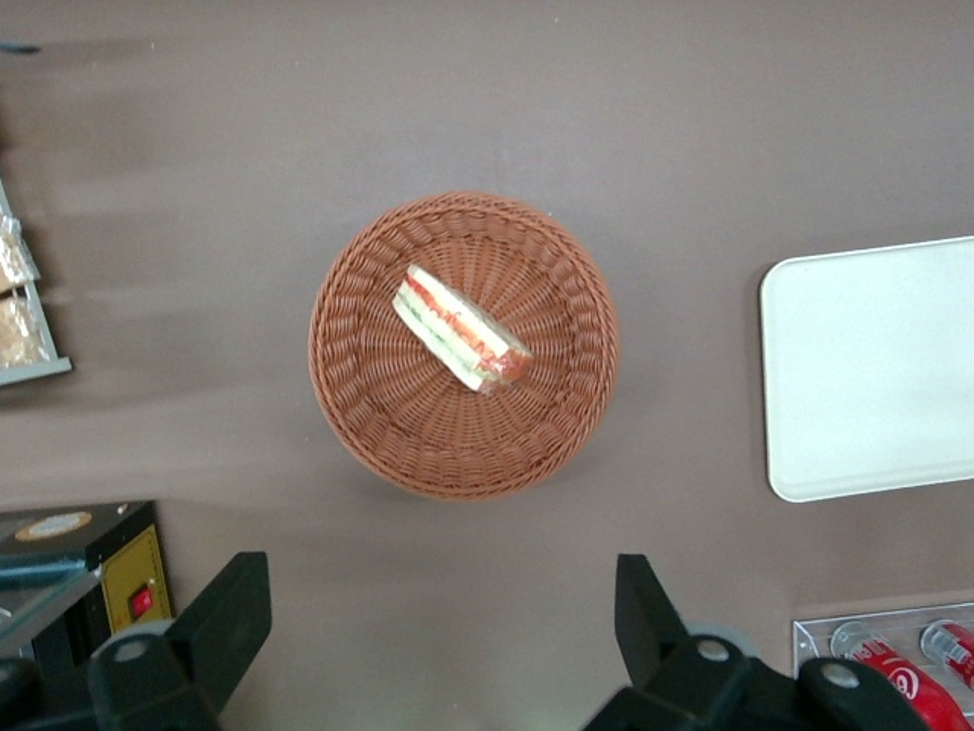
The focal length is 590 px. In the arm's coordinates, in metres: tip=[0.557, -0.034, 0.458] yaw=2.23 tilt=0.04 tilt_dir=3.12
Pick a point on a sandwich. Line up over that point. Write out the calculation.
Sandwich: at (457, 328)
Where the gripper would land: (464, 383)
Offset right in the picture ~ -0.006 m
Offset up in the picture ~ 0.043 m
Picture right, in the arm's axes = (cos(yaw), sin(yaw)) = (cos(2.23), sin(2.23)) = (-0.612, 0.790)
Picture up, in the arm's axes = (-sin(yaw), cos(yaw)) = (-0.790, -0.612)
Move = offset right * picture right + offset up * picture up = -0.006 * (-0.612, 0.790) + 0.043 * (-0.790, -0.612) = (-0.030, -0.031) m
Goal = tip + move = (0.557, -0.034) + (-0.030, -0.031) = (0.527, -0.065) m
Distance to move = sqrt((-0.030)**2 + (-0.031)**2) = 0.043 m
Lined up already (within 0.02 m)? 0.043 >= 0.02, so no
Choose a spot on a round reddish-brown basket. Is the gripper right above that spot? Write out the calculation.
Round reddish-brown basket: at (355, 398)
Where the gripper would land: (464, 383)
Offset right in the picture ~ -0.110 m
Offset up in the picture ~ -0.028 m
Picture right, in the arm's axes = (cos(yaw), sin(yaw)) = (cos(2.23), sin(2.23)) = (-0.612, 0.790)
Picture up, in the arm's axes = (-sin(yaw), cos(yaw)) = (-0.790, -0.612)
Move = offset right * picture right + offset up * picture up = -0.110 * (-0.612, 0.790) + (-0.028) * (-0.790, -0.612) = (0.089, -0.070) m
Goal = tip + move = (0.557, -0.034) + (0.089, -0.070) = (0.646, -0.104) m
Distance to move = sqrt(0.089**2 + (-0.070)**2) = 0.113 m
Lined up (within 0.02 m)? 0.113 >= 0.02, so no
